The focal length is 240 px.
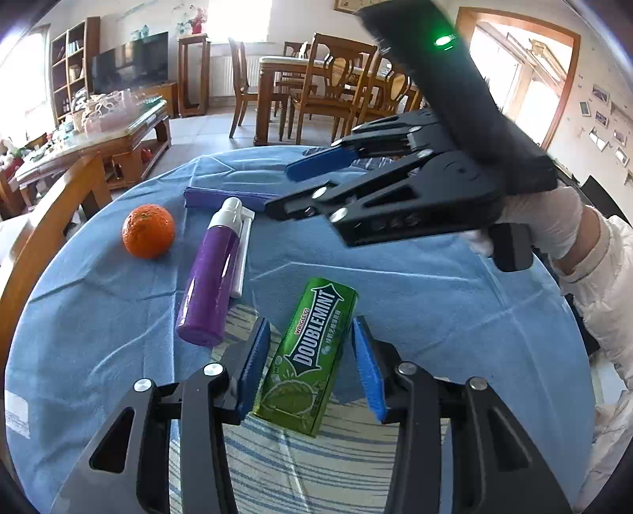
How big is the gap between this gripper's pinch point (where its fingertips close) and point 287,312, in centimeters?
1.7

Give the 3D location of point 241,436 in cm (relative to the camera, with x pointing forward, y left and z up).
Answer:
(8.8, 3.2, -7.7)

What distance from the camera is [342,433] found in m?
0.10

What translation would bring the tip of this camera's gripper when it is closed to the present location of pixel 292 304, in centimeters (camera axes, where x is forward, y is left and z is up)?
(1.0, 1.1, 1.2)

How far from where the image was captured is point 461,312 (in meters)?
0.15

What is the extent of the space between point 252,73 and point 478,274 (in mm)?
3216

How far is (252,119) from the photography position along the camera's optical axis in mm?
2112

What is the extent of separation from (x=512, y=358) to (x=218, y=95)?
344.8 centimetres

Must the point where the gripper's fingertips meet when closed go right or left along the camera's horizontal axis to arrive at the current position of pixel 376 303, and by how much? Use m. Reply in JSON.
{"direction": "right", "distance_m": 0.041}

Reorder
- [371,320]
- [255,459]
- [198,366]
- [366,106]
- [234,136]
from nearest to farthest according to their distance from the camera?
[255,459], [198,366], [371,320], [366,106], [234,136]

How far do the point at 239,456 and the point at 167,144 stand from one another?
2245mm

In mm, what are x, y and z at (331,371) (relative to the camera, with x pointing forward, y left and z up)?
(101, -9, -47)

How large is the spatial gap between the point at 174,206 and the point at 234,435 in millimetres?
168

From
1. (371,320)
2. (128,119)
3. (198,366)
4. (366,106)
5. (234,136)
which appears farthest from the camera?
(234,136)

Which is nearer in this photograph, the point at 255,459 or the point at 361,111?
the point at 255,459

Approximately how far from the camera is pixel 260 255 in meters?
0.16

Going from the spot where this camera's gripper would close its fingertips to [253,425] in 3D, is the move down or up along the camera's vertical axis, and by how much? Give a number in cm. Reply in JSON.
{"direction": "down", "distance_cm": 3.7}

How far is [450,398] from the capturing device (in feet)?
0.20

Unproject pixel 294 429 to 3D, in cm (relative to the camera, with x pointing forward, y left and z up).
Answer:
(8.5, 0.7, -6.8)

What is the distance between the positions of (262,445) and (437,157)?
150 mm

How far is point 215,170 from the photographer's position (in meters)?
0.21

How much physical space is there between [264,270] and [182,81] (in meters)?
3.18

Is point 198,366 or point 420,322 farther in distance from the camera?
point 420,322

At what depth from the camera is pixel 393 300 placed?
152 mm

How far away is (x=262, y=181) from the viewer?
8.34 inches

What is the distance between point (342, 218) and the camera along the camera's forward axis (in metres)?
0.10

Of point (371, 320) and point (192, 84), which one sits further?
point (192, 84)
